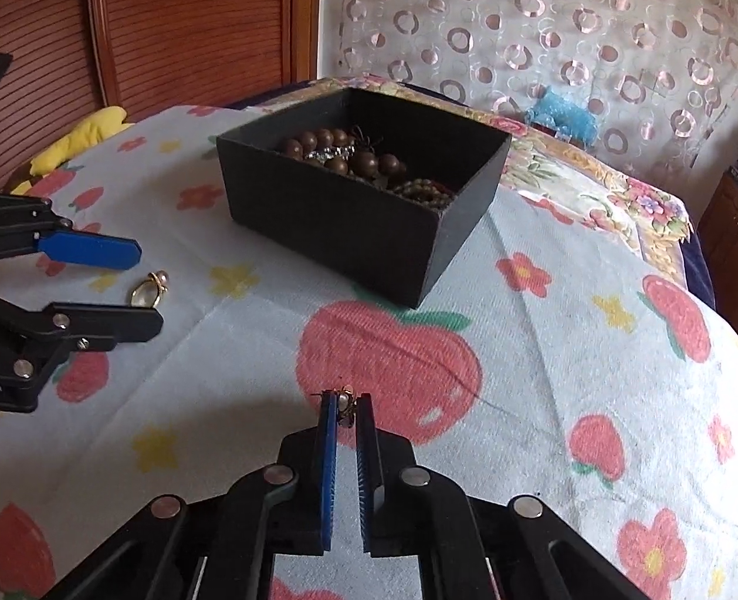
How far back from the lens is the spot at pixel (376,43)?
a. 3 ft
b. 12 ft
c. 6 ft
c
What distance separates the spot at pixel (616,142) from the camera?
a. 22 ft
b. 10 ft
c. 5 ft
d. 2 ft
c
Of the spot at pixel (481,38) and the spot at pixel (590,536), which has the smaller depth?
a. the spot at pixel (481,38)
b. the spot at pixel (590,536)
b
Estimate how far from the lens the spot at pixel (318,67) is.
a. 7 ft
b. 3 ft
a
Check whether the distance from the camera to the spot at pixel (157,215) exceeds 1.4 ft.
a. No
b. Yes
a
